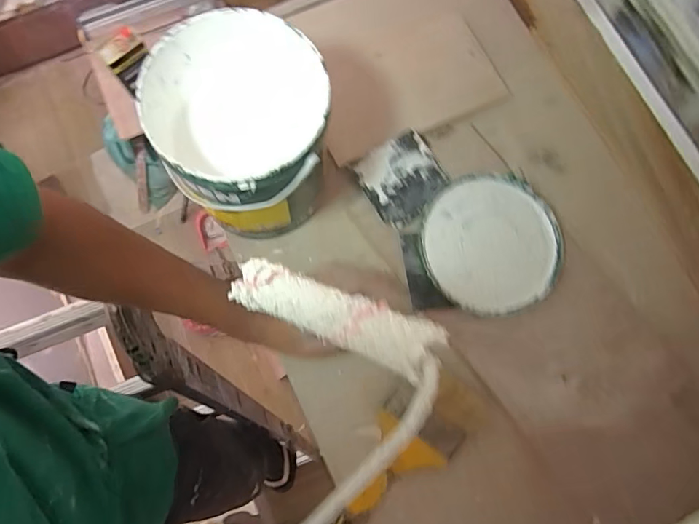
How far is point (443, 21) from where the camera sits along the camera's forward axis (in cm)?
63.9

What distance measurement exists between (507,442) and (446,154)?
36.3 cm

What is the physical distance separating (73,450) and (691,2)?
47.4cm

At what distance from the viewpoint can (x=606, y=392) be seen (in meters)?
0.54

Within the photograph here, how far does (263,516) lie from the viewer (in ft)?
6.17

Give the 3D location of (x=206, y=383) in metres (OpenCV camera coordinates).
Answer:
(-0.207, 0.176, 0.659)

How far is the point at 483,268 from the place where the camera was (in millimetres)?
561

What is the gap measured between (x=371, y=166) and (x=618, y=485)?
0.46m

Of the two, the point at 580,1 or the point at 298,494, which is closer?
the point at 580,1

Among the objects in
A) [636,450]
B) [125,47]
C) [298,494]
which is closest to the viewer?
[636,450]

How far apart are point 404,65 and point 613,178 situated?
1.002ft

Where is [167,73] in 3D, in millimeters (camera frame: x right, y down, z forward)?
(-177, -182, 440)

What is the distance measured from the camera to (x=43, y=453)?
32.2cm

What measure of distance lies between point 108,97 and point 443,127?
1612 mm

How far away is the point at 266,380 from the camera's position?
239.2 cm

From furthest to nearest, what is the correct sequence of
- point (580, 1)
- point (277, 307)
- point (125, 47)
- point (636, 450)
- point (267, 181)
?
point (125, 47), point (580, 1), point (636, 450), point (267, 181), point (277, 307)

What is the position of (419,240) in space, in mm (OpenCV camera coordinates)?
(84, -26, 569)

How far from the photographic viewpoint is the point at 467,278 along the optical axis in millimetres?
560

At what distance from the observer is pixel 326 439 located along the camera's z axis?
53.8cm

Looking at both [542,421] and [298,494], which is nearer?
[542,421]

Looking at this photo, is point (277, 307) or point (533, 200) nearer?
point (277, 307)

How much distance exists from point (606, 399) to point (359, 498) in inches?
11.85

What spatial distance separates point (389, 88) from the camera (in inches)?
24.30
